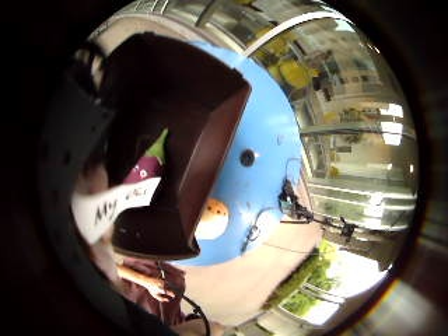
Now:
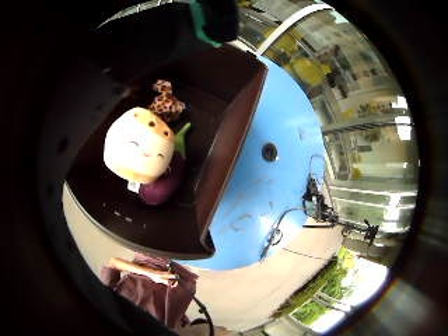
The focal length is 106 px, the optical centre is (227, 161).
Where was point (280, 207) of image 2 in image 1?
[257, 207]
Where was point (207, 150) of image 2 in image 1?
[188, 157]
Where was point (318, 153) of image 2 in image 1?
[295, 156]
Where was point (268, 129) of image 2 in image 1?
[246, 133]
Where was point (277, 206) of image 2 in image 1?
[254, 206]
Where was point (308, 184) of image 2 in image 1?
[284, 185]
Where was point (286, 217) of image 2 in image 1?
[262, 215]
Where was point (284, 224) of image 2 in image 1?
[261, 221]
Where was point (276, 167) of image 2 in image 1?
[253, 170]
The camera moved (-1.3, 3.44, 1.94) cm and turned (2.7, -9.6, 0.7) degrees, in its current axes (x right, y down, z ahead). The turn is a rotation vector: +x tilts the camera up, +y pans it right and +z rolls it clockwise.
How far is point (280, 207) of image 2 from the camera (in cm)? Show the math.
Same point in image 1: (257, 207)
Lens distortion: too large to triangulate
Depth ~ 41.6 cm
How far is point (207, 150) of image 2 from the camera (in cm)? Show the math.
Same point in image 1: (188, 157)
Lens distortion: small
With the camera's turn undone = (188, 157) rotated by (-2.7, 9.6, -0.7) degrees = (207, 162)
Shift in y = 162 - 150 = 12 px
Pixels from centre = 162 - 161 = 1 px
Depth = (focal length * move down - pixels from centre * move ahead) / shift = (106 * 3.44 - 1 * 1.94) / 12 = (364.64 - 1.94) / 12 = 362.7 / 12 = 30.2 cm
